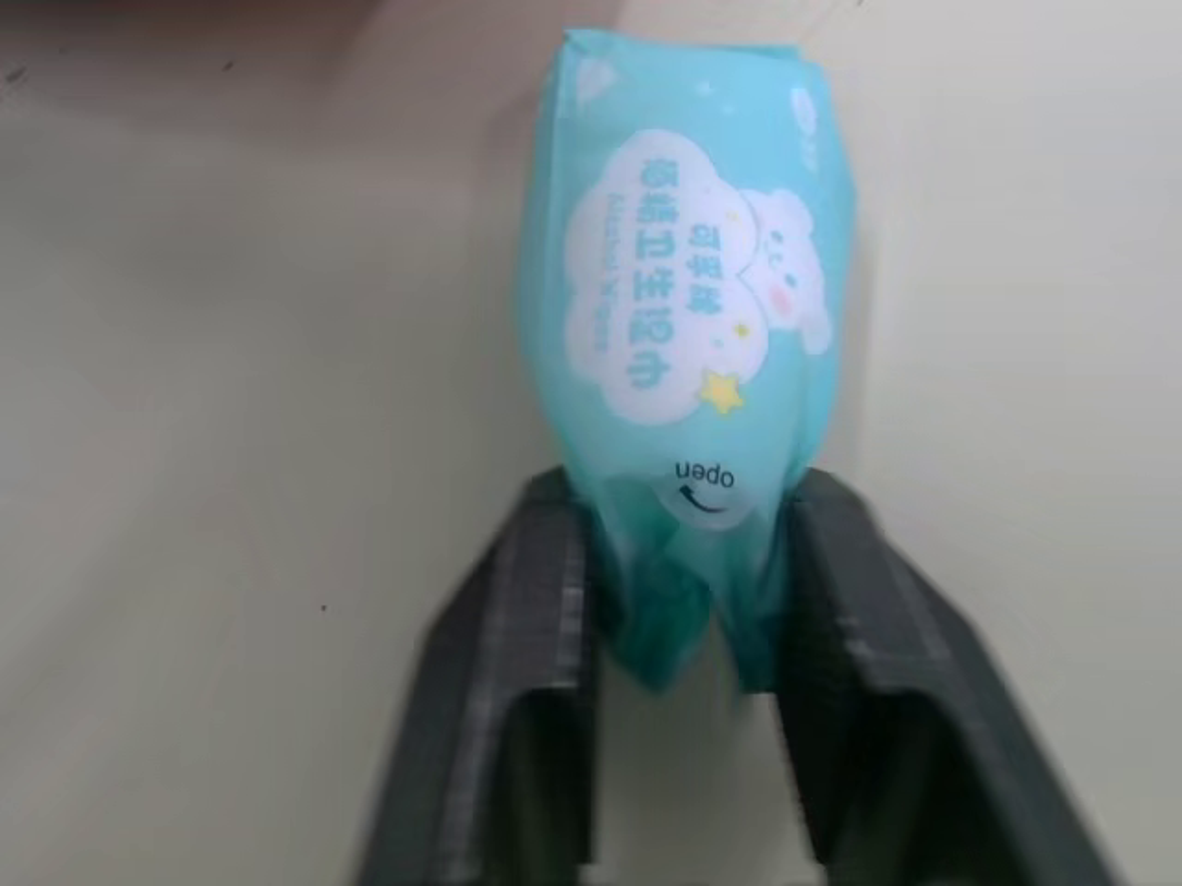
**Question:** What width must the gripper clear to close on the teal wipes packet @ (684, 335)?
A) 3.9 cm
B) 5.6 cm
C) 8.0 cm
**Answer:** A

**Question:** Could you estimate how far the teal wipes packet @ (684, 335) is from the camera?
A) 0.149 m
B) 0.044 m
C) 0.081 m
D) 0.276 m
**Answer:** C

